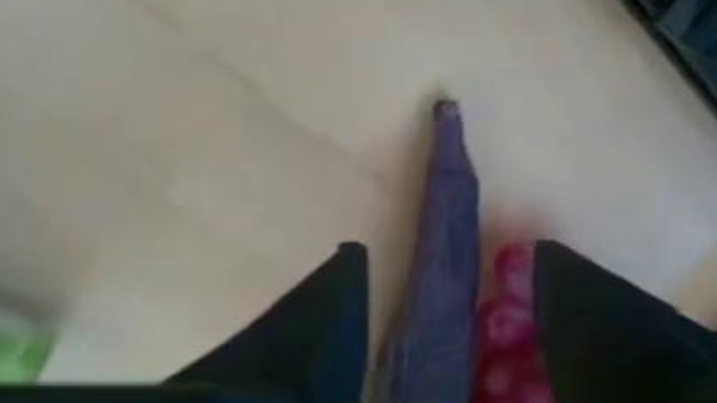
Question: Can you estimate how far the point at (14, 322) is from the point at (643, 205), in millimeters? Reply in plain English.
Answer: A string stretched from the point at (643, 205) to the point at (14, 322) would measure 212 millimetres.

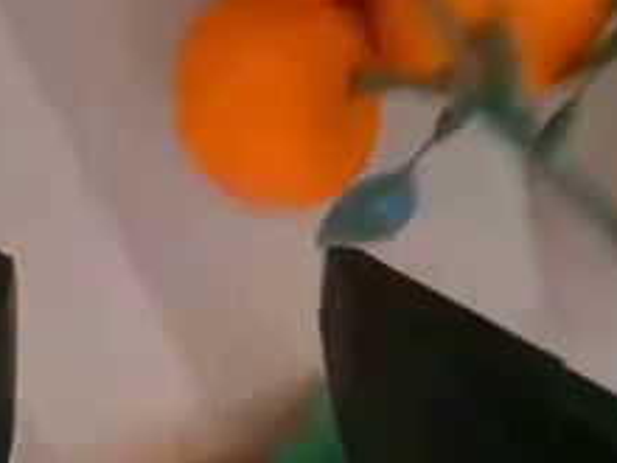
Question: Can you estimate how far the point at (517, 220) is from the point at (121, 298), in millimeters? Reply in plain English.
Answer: A string stretched from the point at (121, 298) to the point at (517, 220) would measure 93 millimetres.

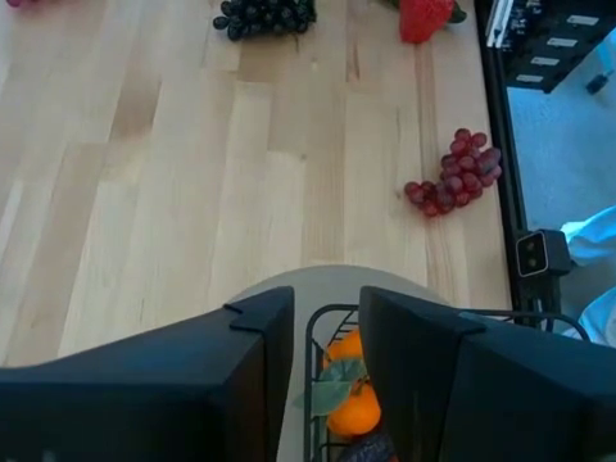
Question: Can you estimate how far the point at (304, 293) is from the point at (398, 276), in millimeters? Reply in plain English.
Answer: A string stretched from the point at (398, 276) to the point at (304, 293) would measure 108 millimetres.

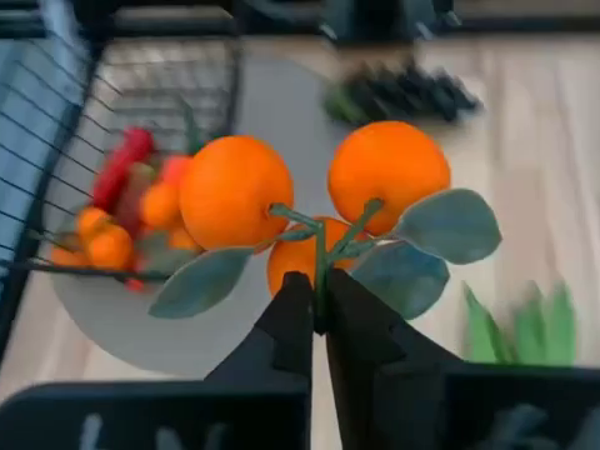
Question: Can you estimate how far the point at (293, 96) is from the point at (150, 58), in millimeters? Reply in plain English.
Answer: A string stretched from the point at (150, 58) to the point at (293, 96) would measure 205 millimetres.

